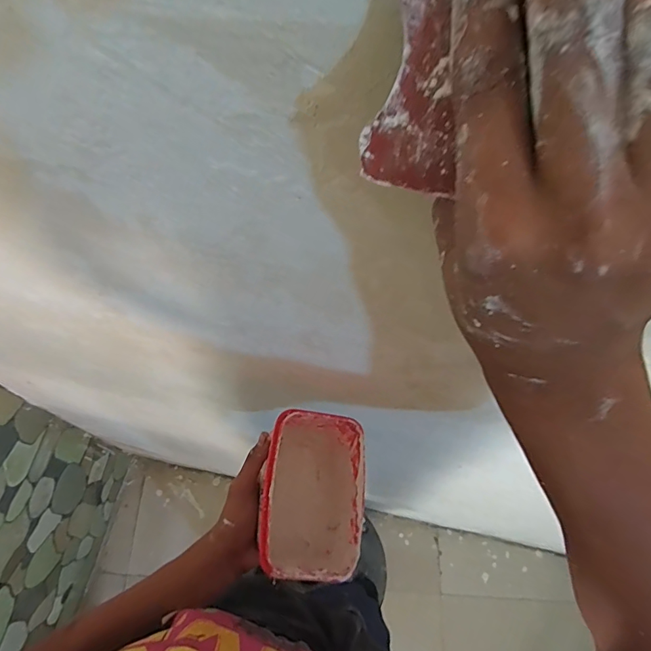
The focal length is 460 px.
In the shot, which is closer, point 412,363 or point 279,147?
point 279,147

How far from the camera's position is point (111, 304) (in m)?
0.452

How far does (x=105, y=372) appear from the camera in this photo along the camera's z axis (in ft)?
2.375

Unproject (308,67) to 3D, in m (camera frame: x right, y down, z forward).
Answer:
(-0.007, -0.104, 0.193)

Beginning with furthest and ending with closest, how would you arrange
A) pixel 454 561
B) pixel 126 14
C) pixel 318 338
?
pixel 454 561 → pixel 318 338 → pixel 126 14

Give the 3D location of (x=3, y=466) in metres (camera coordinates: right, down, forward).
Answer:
(-0.777, 0.342, 1.031)

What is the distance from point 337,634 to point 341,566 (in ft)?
0.475

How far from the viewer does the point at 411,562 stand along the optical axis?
5.932ft

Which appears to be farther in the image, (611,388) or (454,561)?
(454,561)

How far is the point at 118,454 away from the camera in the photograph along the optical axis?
1.687 meters

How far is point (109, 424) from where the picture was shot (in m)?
1.320

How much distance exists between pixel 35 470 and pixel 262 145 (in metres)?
1.285

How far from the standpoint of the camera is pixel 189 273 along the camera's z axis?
369 millimetres

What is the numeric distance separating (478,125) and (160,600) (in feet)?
1.640

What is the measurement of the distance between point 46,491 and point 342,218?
135.1 centimetres

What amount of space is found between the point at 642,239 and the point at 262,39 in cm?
15.1

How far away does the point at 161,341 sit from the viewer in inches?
21.18

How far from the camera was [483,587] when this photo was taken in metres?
1.732

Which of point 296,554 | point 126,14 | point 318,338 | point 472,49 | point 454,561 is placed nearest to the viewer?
point 472,49

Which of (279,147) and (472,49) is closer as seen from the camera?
(472,49)

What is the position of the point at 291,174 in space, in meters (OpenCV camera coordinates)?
(-0.019, -0.079, 0.248)

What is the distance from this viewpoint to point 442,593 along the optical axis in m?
1.758

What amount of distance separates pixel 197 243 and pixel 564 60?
0.253 m
